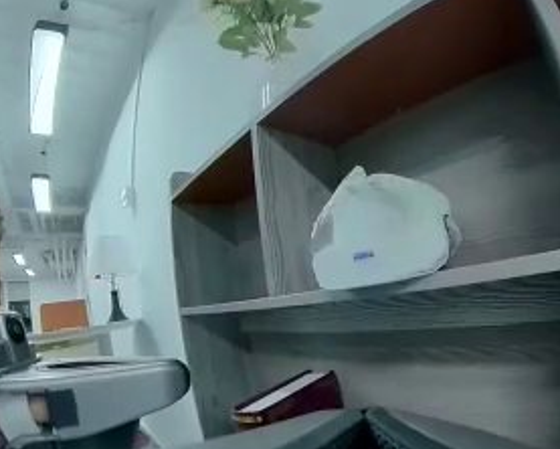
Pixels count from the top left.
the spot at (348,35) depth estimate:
434 mm
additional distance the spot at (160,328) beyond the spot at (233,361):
549 mm
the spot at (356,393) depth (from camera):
370 mm
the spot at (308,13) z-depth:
448 mm
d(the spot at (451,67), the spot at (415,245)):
213 mm
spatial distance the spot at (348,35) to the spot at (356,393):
530 mm
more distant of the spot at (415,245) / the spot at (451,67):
the spot at (451,67)
